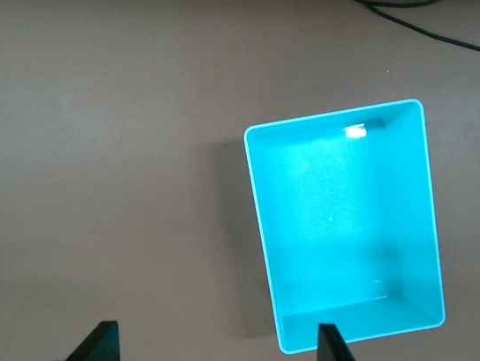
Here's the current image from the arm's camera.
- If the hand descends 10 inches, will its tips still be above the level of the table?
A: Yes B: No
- A
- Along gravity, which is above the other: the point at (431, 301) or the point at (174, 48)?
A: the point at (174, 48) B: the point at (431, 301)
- B
